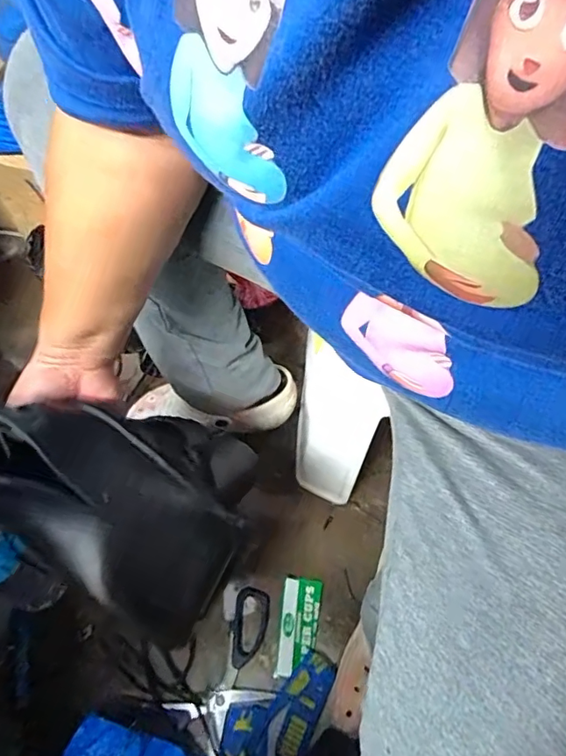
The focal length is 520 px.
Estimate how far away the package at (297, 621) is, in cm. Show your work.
Edges: (301, 577), (288, 677)
True span ~ 11.2 cm
Apparent span = sqrt((301 - 288)**2 + (677 - 577)**2) = 101 px
Depth = focal length * true span / apparent span = 520 * 11.2 / 101 = 57.7 cm
